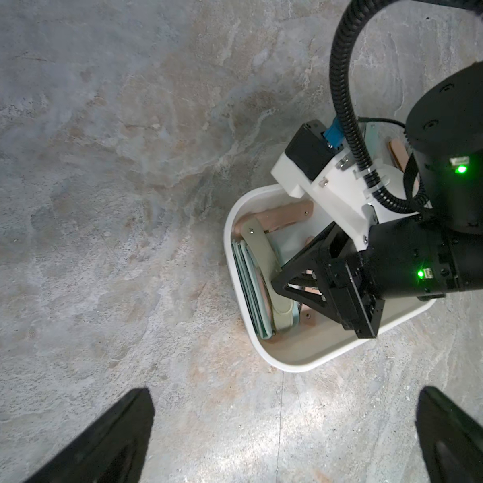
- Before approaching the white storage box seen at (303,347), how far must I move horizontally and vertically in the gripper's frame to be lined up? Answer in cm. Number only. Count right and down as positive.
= [2.3, 12.2]
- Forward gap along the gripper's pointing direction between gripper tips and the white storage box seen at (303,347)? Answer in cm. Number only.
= 13.9
